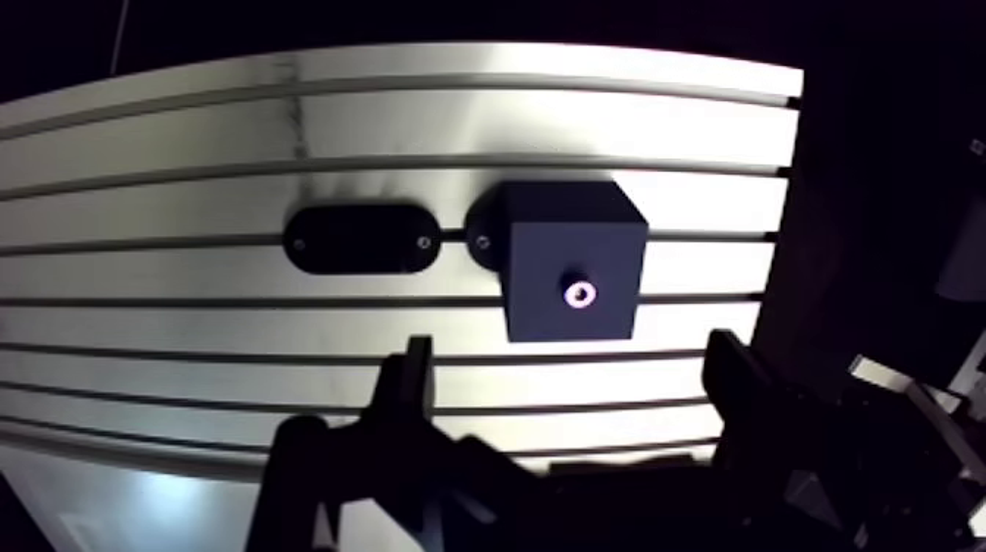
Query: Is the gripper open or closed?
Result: Open
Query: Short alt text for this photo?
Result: Robot gripper above a slotted metal table
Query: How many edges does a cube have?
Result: 12 edges
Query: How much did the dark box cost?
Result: The photo doesn't show what the box cost.
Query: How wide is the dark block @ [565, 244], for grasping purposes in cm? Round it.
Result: I'd say 7 cm.
